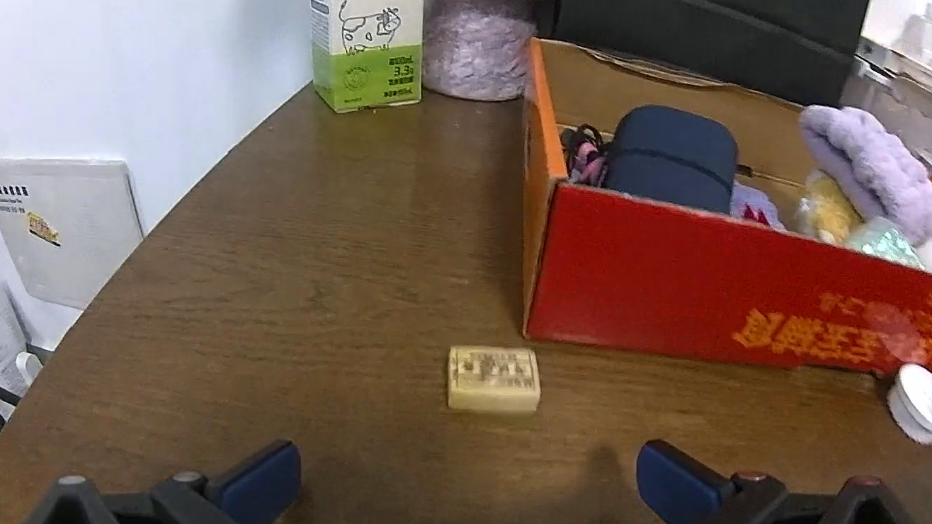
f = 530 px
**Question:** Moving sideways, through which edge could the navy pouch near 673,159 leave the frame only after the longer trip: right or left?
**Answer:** left

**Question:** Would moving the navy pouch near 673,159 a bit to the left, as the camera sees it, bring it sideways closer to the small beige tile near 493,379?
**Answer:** yes

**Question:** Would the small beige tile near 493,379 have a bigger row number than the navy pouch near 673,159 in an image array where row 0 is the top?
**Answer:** yes

